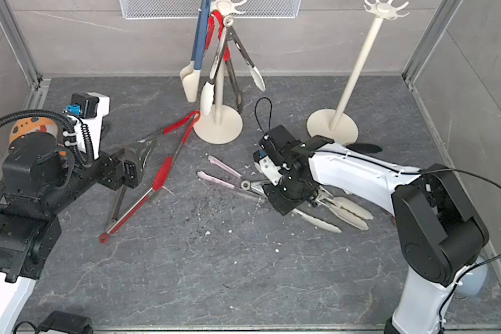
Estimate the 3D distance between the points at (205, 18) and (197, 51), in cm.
8.2
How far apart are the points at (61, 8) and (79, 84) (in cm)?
24.2
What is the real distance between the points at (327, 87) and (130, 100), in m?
0.60
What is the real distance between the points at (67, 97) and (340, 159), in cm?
84.9
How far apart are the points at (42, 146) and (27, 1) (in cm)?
73.1
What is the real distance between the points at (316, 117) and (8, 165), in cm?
87.2
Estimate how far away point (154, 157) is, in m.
1.05
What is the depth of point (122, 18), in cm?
96.3
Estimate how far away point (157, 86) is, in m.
1.22
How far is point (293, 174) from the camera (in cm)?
70.9
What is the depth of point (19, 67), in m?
1.20
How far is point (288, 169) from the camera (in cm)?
71.4
